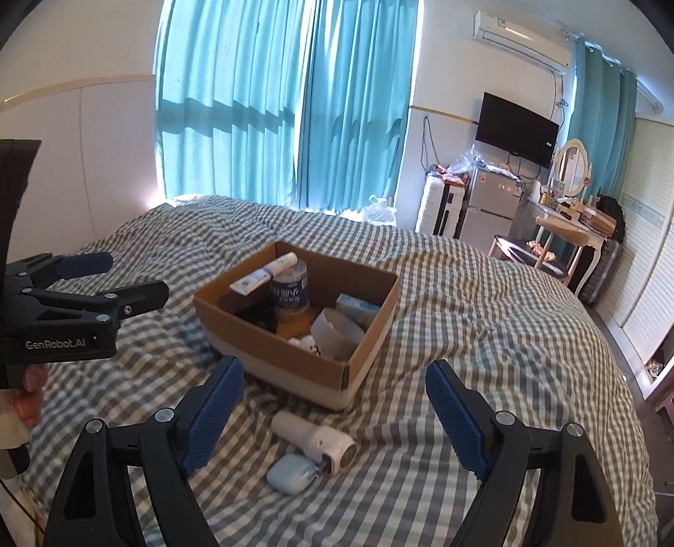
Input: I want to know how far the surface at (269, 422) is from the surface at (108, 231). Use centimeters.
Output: approximately 86.6 cm
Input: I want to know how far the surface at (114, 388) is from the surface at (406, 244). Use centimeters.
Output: approximately 64.7 cm
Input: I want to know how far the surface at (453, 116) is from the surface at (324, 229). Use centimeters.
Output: approximately 188.9 cm
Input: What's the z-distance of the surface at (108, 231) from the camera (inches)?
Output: approximately 26.8 in
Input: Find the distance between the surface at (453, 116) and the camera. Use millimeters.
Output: approximately 1819 mm
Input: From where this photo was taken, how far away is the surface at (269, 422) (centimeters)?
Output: approximately 28.1 cm
